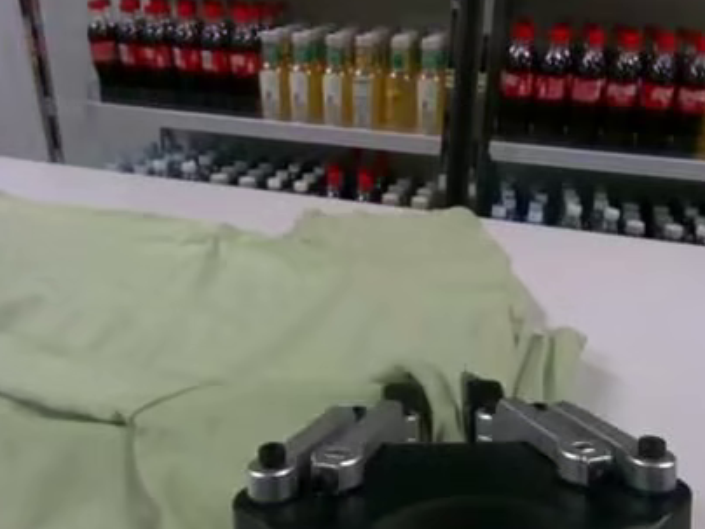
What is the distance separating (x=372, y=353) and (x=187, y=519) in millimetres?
142

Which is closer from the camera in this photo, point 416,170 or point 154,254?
point 154,254

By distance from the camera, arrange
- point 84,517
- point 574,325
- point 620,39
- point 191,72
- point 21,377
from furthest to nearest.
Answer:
point 191,72
point 620,39
point 574,325
point 21,377
point 84,517

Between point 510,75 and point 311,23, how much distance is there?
1.996ft

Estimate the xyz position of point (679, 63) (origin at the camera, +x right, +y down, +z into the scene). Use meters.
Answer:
(0.661, -0.407, 1.074)

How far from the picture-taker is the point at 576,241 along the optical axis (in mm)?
512

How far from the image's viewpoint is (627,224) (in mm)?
1185

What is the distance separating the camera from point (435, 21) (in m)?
1.444

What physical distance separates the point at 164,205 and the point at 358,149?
39.45 inches

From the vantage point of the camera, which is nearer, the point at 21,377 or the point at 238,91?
the point at 21,377

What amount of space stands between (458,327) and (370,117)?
3.279ft

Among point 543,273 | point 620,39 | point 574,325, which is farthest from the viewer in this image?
point 620,39

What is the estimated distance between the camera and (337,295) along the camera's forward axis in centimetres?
40.2

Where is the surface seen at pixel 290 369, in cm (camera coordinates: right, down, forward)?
(-3.4, 5.9, 33.1)

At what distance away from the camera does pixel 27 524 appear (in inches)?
9.65

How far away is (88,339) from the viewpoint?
361 millimetres

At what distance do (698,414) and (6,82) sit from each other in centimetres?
257.7

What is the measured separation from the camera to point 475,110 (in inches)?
43.85

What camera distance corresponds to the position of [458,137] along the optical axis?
1.145 m

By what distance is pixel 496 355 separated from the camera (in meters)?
0.339

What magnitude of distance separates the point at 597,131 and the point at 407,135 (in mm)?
412

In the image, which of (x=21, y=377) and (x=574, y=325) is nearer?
(x=21, y=377)

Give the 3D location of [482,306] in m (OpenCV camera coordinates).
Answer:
(0.090, 0.029, 0.386)
